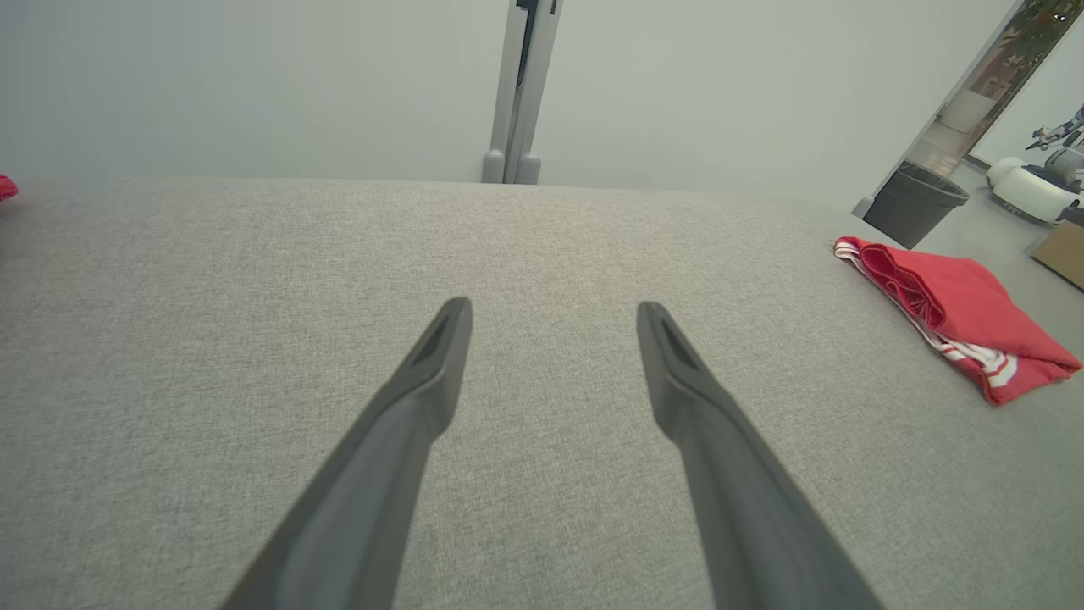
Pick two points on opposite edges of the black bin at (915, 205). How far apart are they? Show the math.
Real size ≈ 17.5 cm
Opposite edges: (885, 185), (938, 221)
Size in pixels = √((938 − 885)² + (221 − 185)²) = 64 px
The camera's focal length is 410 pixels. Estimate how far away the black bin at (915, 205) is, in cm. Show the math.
Distance = focal length × real size / size in pixels = 410 × 17.5 / 64 = 112.1 cm
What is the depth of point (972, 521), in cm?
23.5
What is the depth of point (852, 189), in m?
1.093
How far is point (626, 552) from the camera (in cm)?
17.8
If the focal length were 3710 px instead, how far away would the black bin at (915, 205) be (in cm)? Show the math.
Distance = focal length × real size / size in pixels = 3710 × 17.5 / 64 = 1014.5 cm
